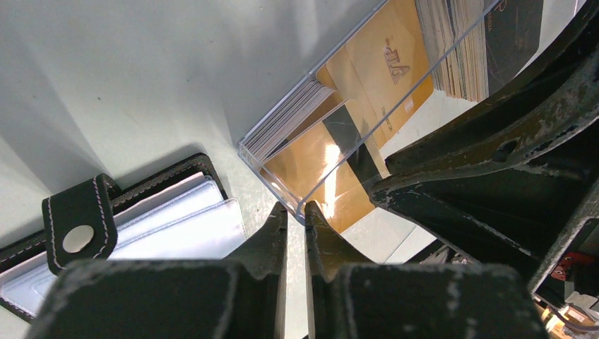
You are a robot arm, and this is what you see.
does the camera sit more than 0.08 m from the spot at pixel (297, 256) Yes
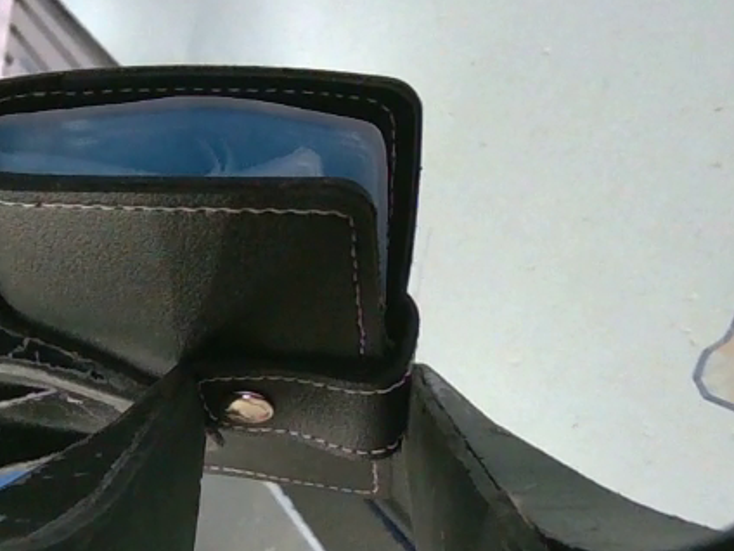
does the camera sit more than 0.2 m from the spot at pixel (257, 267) No
